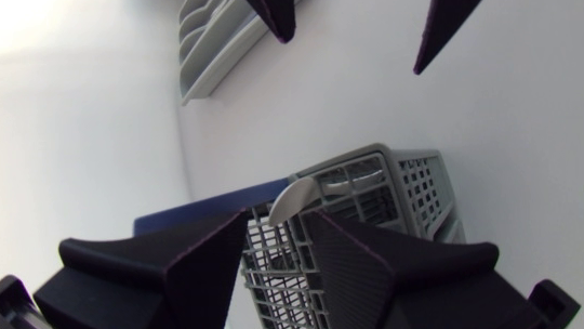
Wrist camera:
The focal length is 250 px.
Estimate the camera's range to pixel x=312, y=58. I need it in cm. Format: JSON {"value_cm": 27.7}
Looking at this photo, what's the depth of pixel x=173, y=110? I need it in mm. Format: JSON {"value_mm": 657}
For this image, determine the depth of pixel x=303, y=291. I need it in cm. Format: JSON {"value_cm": 13.9}
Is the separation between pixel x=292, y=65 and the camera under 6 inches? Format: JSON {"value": false}
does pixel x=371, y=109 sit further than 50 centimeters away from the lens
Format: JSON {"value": false}
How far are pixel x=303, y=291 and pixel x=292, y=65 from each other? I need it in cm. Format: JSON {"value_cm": 26.5}
